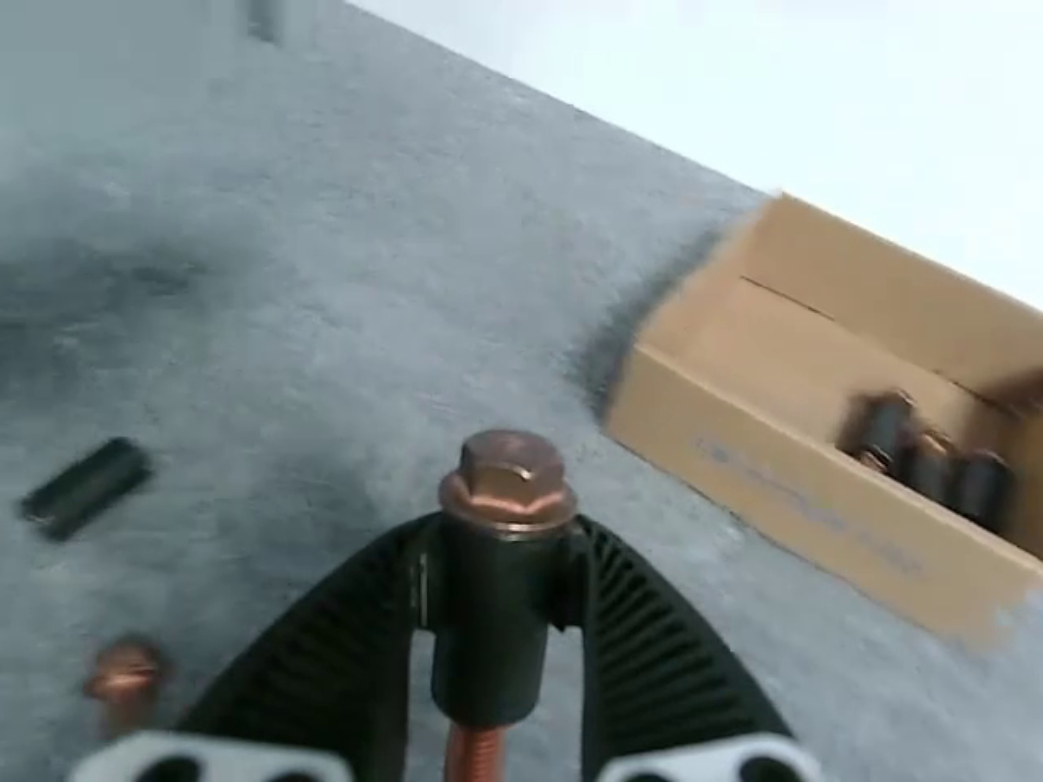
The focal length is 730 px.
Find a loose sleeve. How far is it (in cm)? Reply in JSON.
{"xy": [85, 484], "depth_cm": 22.5}
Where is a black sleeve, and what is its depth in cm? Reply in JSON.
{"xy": [494, 644], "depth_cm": 11.8}
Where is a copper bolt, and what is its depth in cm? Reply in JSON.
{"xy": [510, 476], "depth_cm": 11.4}
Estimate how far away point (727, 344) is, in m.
0.345
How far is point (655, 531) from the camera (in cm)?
26.4
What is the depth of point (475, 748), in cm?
12.8
